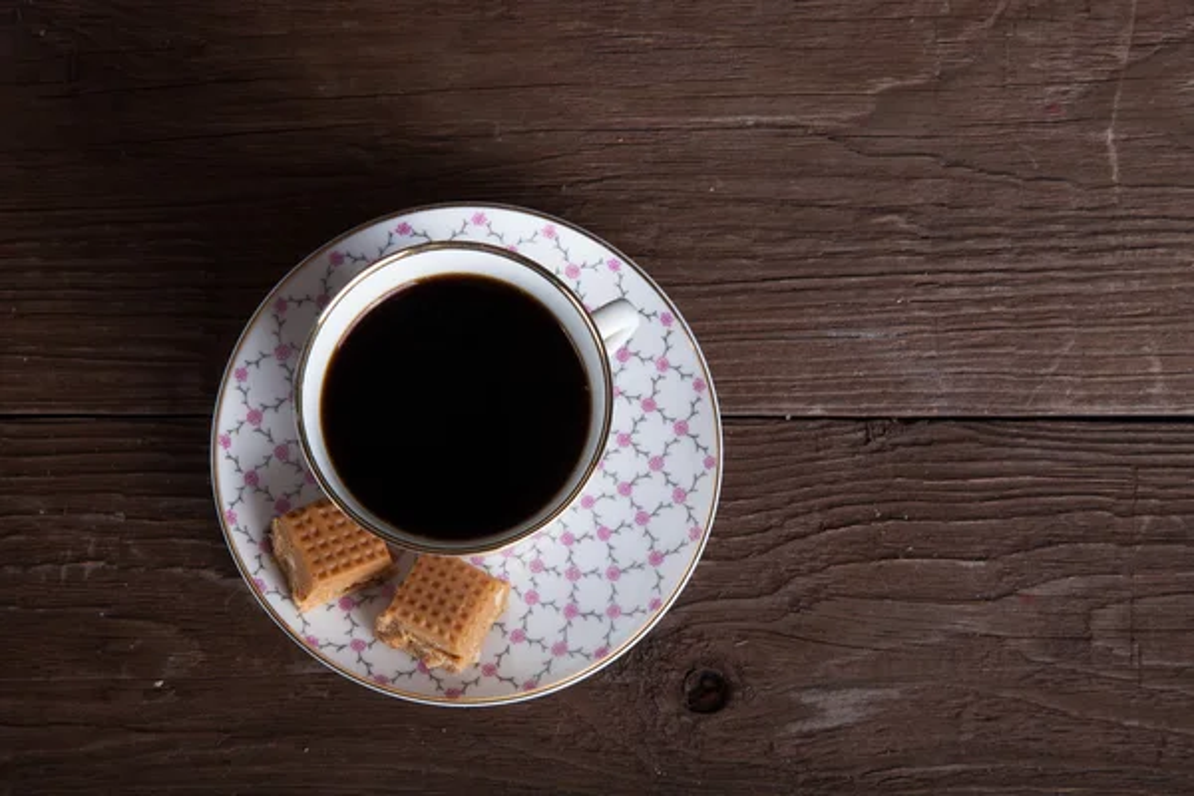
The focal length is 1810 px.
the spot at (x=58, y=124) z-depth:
0.542 m.
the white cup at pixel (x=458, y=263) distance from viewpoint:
0.494 m.
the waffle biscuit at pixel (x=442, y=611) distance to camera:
0.492 m.
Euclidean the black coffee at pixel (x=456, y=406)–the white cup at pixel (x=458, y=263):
0.039 m.
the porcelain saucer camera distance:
0.510 m.
